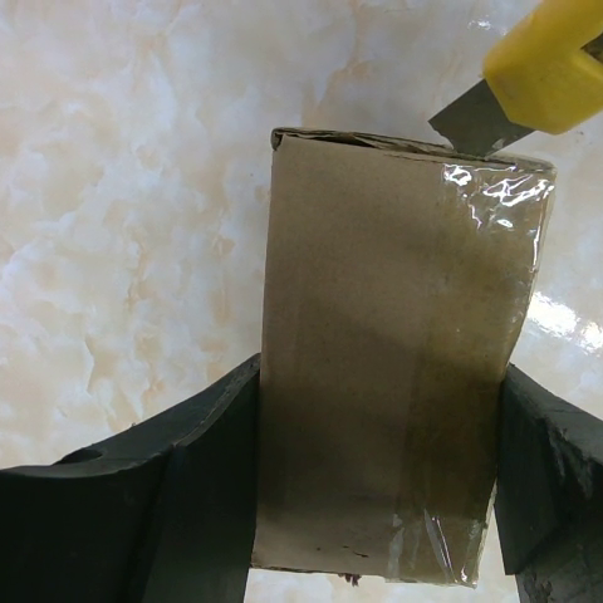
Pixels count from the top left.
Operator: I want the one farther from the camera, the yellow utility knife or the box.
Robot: the box
